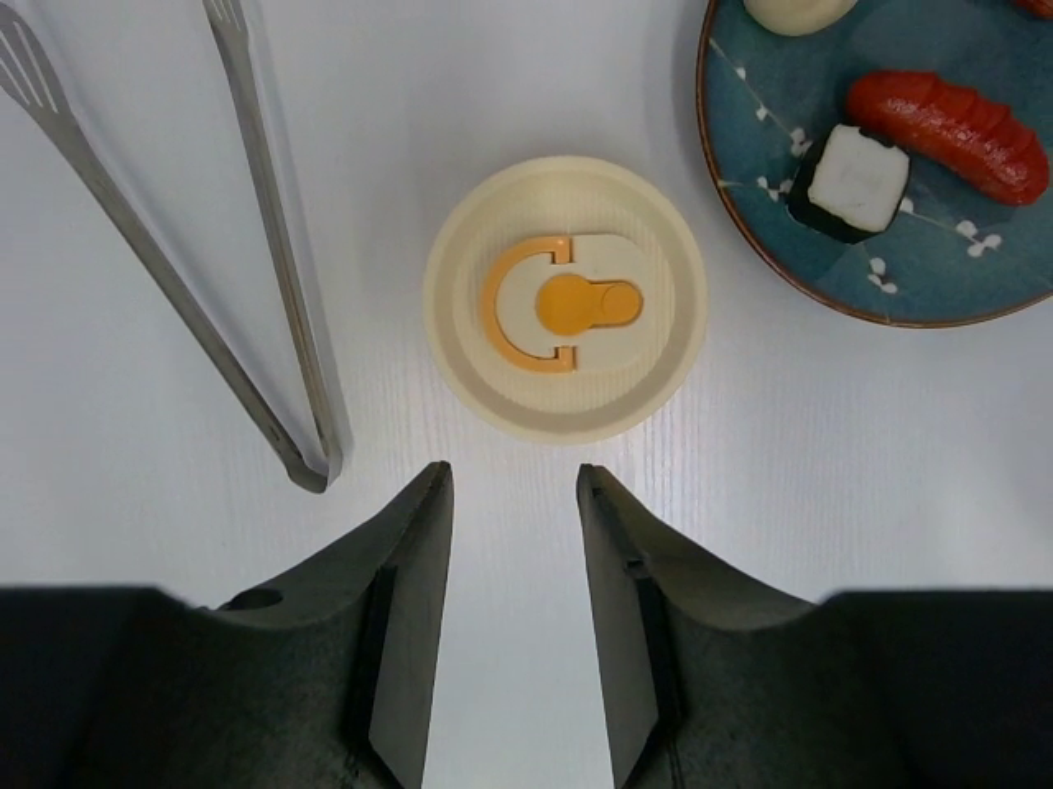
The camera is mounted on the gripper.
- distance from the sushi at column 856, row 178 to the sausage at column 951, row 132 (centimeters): 4.3
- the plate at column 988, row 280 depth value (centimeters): 28.9
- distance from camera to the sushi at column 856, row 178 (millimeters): 272
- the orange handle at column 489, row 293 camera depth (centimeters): 25.8
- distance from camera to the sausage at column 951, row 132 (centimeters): 26.9
